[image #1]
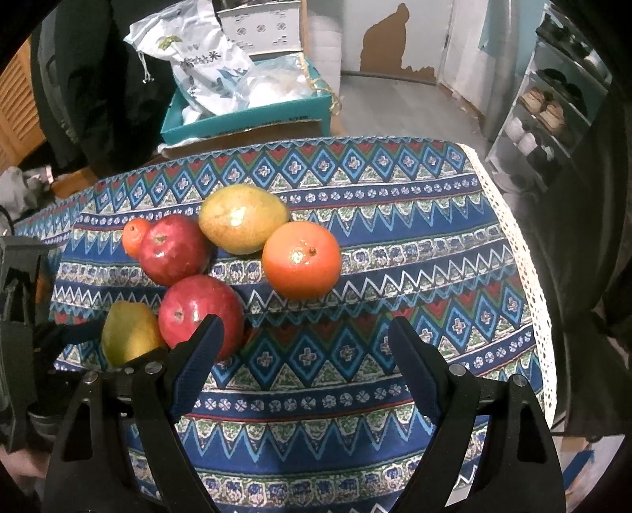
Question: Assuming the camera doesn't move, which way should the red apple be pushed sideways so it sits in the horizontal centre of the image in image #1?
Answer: right

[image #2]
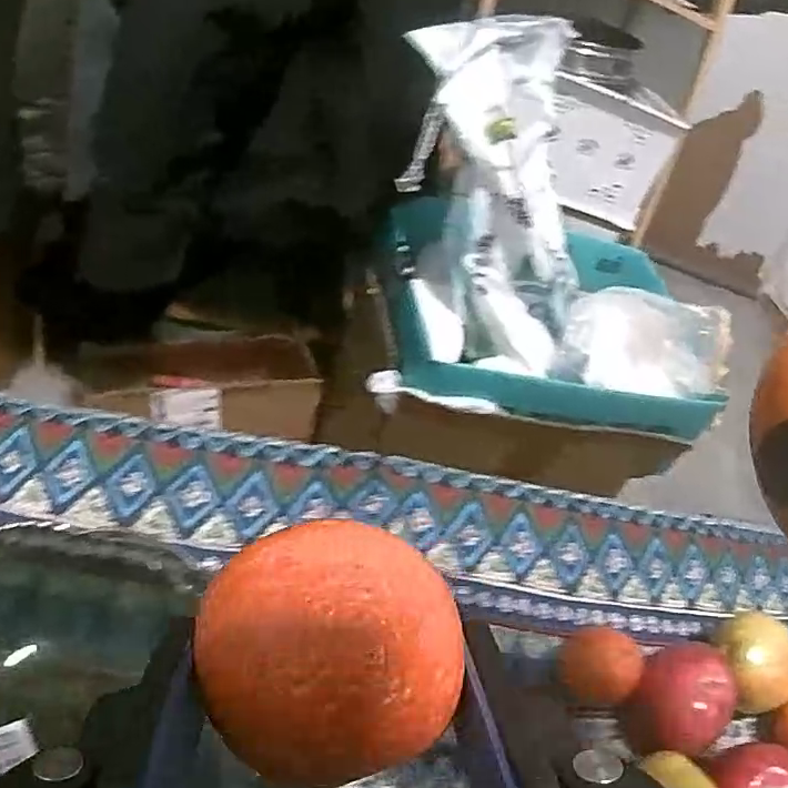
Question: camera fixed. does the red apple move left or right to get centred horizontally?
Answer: left

